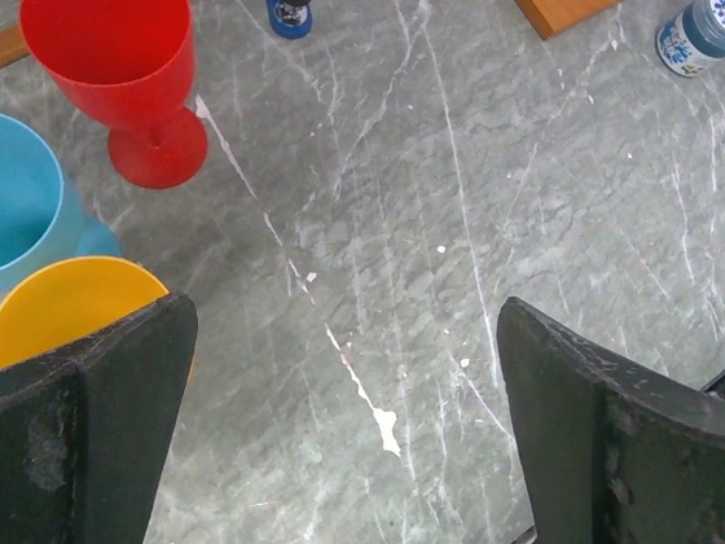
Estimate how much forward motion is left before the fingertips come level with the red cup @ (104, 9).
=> 22.6 centimetres
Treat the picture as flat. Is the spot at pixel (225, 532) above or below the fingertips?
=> below
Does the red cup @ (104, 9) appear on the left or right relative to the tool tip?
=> left
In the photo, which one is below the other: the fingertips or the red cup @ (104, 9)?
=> the fingertips
